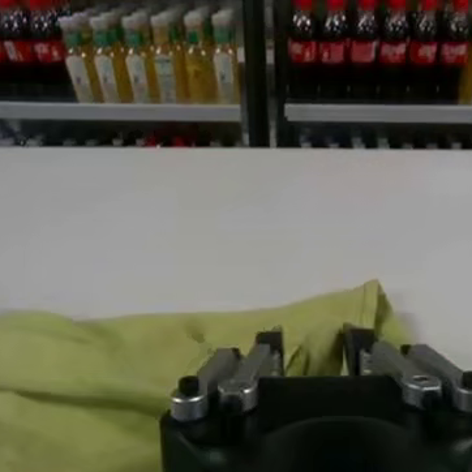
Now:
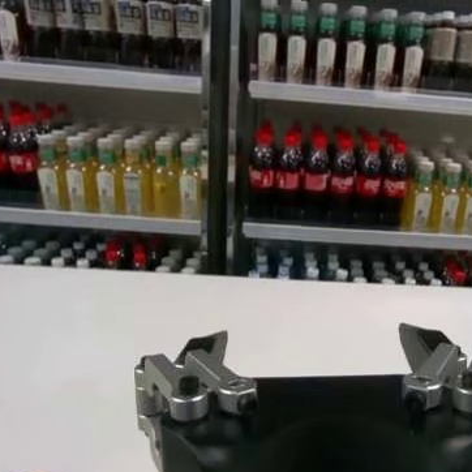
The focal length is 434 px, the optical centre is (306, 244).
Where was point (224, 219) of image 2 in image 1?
[265, 106]
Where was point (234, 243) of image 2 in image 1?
[276, 129]
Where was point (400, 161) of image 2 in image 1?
[462, 19]
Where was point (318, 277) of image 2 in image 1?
hidden
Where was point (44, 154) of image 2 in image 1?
[69, 40]
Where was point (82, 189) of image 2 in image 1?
[113, 78]
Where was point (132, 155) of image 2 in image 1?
[160, 35]
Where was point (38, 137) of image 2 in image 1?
[60, 21]
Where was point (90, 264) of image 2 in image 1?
hidden
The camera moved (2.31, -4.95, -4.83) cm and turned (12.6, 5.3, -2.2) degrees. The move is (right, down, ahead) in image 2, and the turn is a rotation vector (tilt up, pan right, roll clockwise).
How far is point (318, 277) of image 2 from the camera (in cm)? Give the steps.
Same point in image 1: hidden, so can't triangulate
Depth: about 123.7 cm
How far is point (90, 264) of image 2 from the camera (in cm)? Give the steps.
Same point in image 1: hidden, so can't triangulate
Depth: about 119.6 cm
